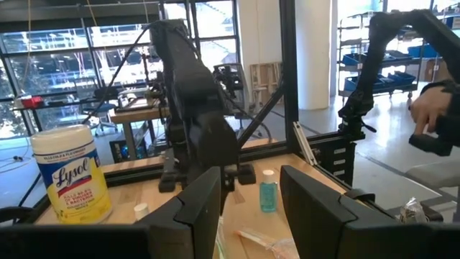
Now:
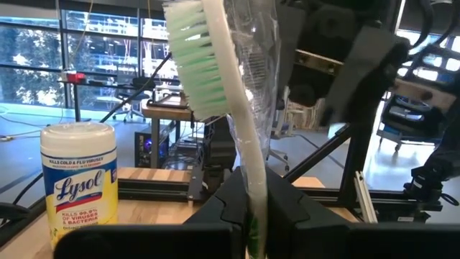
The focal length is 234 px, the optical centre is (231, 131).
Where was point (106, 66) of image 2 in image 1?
[62, 84]
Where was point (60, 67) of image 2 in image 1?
[11, 95]
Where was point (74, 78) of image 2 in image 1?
[31, 103]
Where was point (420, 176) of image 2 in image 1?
[344, 115]
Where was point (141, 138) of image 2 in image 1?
[117, 146]
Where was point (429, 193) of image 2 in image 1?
[353, 127]
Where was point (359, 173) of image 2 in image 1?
[296, 122]
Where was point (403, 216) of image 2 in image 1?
[338, 149]
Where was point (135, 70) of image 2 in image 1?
[94, 82]
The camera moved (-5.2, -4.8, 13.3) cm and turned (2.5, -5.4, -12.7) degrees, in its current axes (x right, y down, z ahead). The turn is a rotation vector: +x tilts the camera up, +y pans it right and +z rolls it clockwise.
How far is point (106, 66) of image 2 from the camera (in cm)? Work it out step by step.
Match in image 1: (62, 84)
Lens distortion: small
Corrected for the turn = (62, 84) rotated by (-2.5, 5.4, 12.7) degrees = (107, 66)
Shift in x = 107 - 106 = 1 px, too small to triangulate
Depth by eye: about 410.3 cm
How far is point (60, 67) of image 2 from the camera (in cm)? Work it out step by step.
Match in image 1: (11, 95)
Lens distortion: small
Corrected for the turn = (11, 95) rotated by (-2.5, 5.4, 12.7) degrees = (62, 67)
Shift in x = 62 - 60 = 2 px, too small to triangulate
Depth by eye: about 409.5 cm
